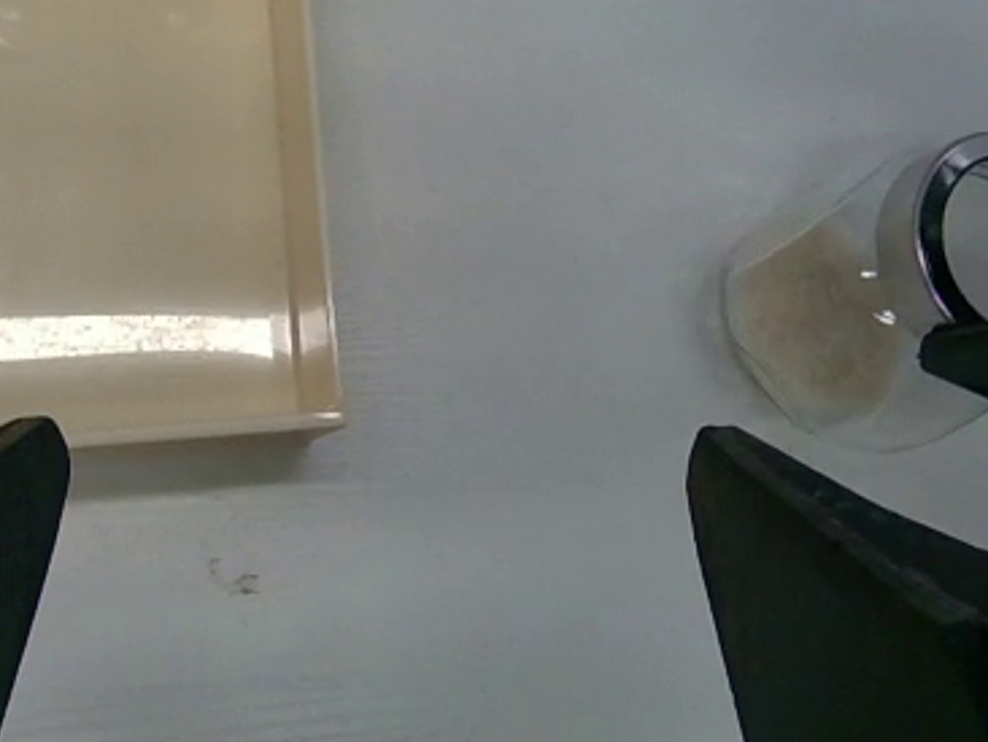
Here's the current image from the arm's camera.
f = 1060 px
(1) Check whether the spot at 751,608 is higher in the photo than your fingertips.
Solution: no
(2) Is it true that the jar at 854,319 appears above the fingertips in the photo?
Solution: yes
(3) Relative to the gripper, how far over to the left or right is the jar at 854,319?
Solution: right by 136 mm
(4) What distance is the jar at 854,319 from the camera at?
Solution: 313 mm
